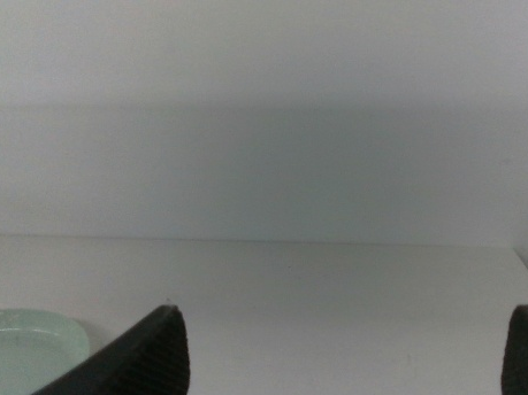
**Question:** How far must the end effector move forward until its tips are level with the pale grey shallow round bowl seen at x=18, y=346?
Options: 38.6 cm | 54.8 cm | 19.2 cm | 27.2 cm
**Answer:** 27.2 cm

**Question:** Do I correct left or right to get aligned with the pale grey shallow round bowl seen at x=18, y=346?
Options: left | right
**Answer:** left

